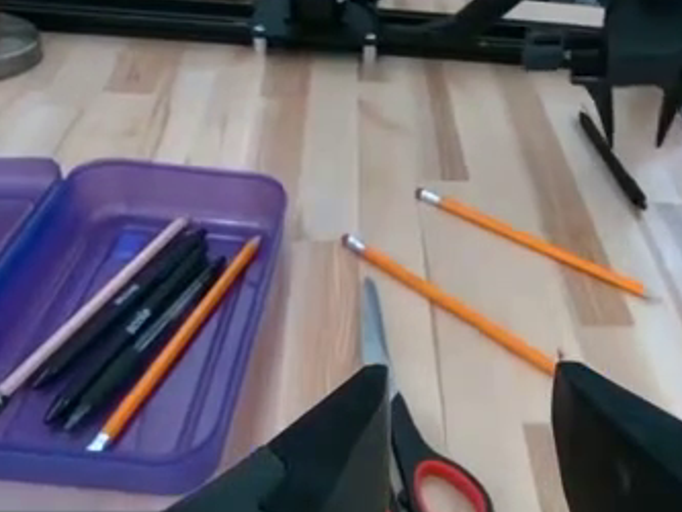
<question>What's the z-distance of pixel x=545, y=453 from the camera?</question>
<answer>33.6 cm.</answer>
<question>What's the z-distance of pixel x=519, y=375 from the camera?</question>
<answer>37.5 cm.</answer>
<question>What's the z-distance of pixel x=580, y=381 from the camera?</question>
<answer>9.3 cm.</answer>
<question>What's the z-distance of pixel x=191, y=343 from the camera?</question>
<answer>38.5 cm.</answer>
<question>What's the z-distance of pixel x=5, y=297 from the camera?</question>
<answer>38.2 cm.</answer>
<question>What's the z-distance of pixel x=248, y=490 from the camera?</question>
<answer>6.5 cm.</answer>
